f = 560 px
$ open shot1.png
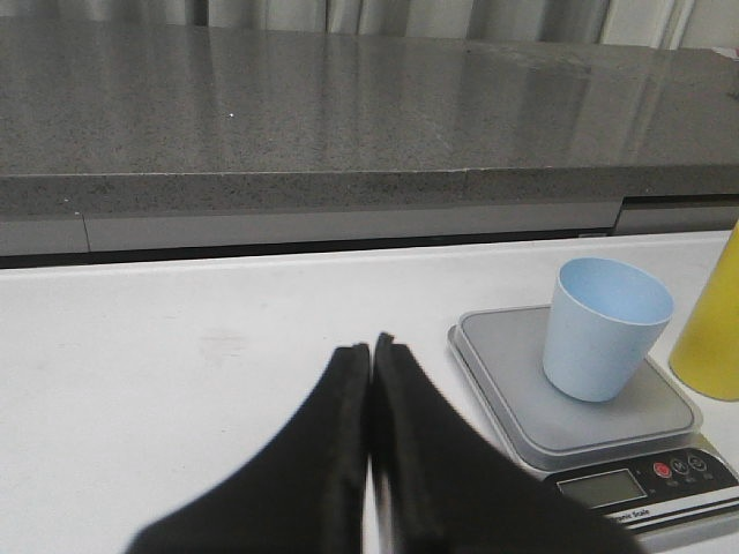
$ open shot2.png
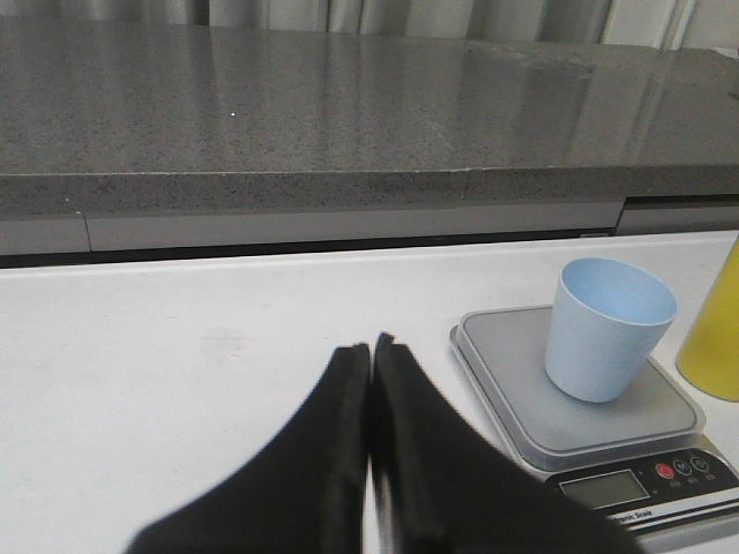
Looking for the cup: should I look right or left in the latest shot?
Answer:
right
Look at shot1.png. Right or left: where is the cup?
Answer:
right
